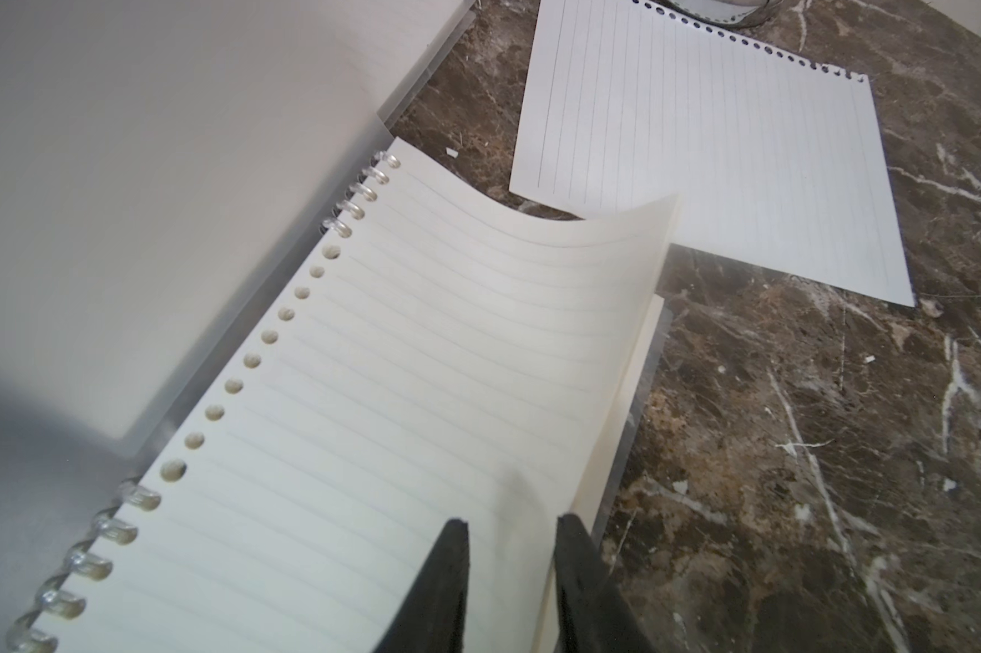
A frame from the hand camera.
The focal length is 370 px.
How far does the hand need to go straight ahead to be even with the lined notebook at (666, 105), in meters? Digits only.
0.200
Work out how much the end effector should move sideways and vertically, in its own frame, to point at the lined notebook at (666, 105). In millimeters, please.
94 to the right, then 98 up
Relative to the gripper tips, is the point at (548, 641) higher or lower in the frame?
lower
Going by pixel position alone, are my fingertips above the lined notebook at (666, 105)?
no
